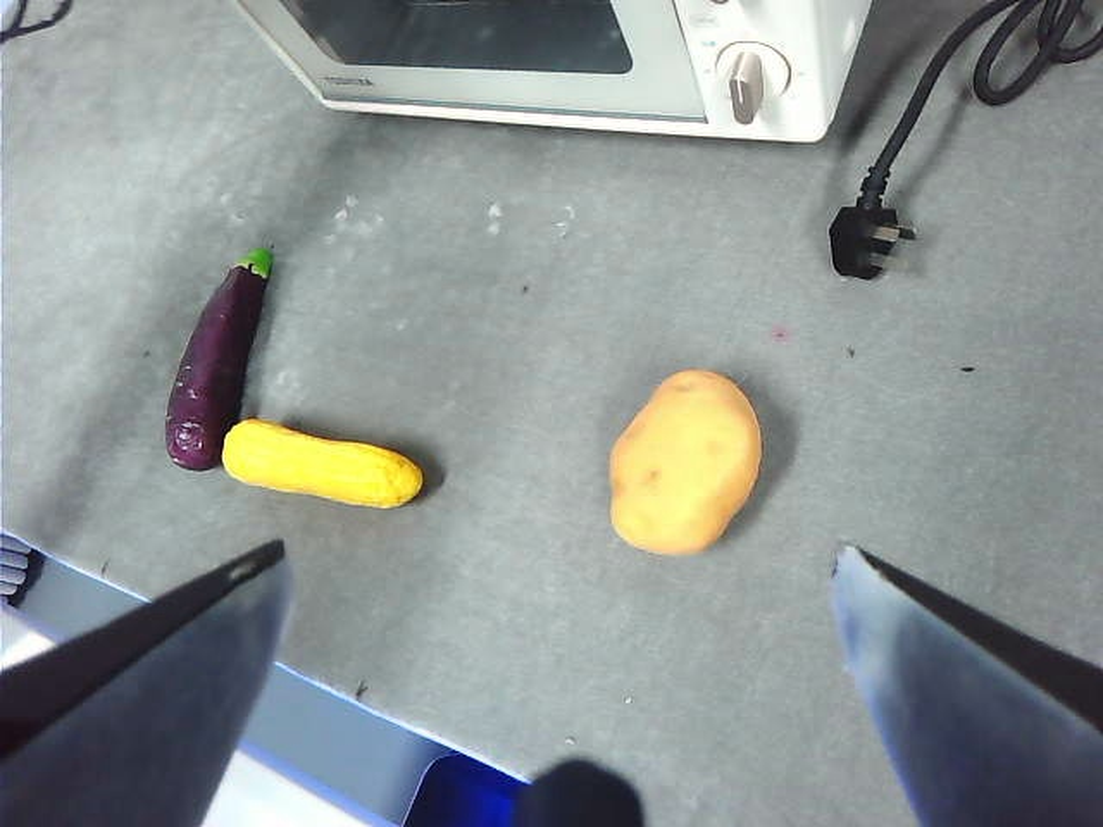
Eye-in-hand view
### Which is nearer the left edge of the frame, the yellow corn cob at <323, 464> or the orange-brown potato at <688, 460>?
the yellow corn cob

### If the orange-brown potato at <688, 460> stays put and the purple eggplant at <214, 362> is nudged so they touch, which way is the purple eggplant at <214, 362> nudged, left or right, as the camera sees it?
right

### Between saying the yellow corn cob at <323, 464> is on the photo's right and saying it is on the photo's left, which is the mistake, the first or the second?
the first

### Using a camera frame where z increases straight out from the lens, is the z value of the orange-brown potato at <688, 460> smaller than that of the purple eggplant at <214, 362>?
yes

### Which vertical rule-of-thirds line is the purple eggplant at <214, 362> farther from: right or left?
right

